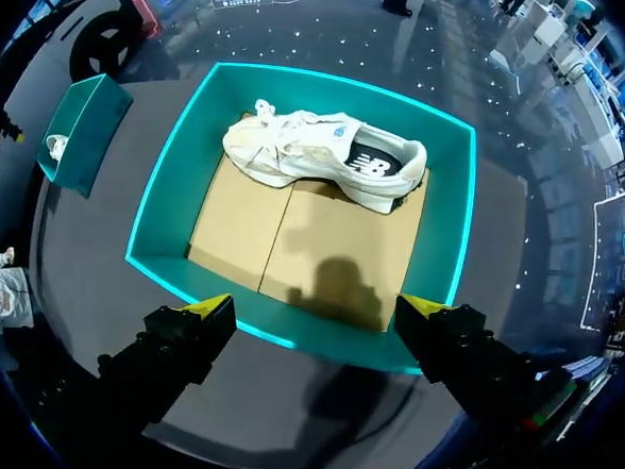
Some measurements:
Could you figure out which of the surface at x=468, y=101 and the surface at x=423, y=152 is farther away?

The surface at x=468, y=101.

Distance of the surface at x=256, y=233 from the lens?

34.2 cm.

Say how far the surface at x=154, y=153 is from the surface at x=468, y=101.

71.9 cm.

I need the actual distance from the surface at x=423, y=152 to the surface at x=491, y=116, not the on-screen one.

38.3 cm.

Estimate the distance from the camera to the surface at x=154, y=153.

37.5 cm.

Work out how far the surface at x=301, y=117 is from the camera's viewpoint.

25.0 cm.

